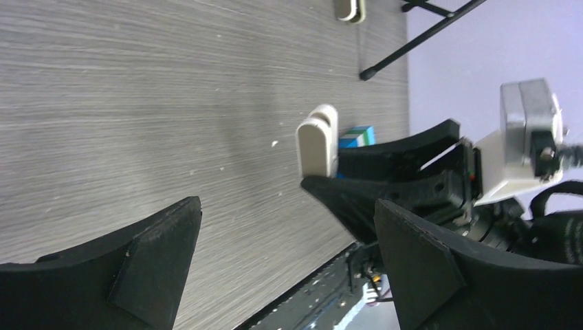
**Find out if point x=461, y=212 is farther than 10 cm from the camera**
Yes

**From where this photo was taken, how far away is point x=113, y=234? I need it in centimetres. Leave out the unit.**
9.3

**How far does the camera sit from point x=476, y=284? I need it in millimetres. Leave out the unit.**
67

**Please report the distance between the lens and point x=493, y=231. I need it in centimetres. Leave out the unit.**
22.3

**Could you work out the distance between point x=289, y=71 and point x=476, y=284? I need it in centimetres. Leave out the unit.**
34.6

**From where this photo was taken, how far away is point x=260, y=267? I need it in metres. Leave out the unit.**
0.346

